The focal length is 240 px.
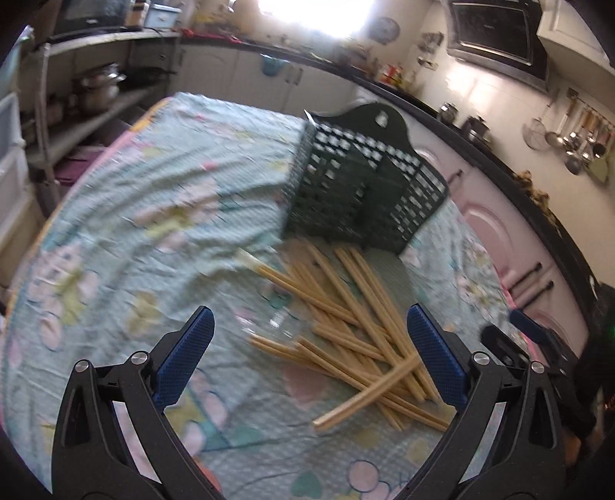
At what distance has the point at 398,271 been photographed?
287 mm

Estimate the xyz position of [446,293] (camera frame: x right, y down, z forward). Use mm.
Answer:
(197, 69, 289)

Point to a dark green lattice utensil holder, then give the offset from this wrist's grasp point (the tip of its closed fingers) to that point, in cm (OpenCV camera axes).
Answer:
[361, 185], offset (5.4, -9.3, 9.4)

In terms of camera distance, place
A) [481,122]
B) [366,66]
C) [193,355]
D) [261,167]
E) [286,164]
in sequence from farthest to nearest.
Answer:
[366,66]
[481,122]
[286,164]
[261,167]
[193,355]

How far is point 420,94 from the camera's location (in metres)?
1.47

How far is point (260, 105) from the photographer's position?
1.43 m

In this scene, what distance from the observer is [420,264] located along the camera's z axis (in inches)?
12.30

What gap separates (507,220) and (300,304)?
23.84 inches

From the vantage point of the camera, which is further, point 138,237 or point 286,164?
point 286,164

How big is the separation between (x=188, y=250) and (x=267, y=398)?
0.475ft

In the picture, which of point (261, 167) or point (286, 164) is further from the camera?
point (286, 164)

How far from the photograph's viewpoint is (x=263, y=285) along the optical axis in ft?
0.68

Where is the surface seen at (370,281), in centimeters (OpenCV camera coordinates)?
(6.9, 4.0, 25.1)

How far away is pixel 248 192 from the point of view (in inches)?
11.22

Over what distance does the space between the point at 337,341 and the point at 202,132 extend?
39.6cm

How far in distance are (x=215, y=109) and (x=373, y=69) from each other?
1899 millimetres

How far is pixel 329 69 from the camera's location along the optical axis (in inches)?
50.38

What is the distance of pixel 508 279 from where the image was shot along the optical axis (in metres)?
0.44
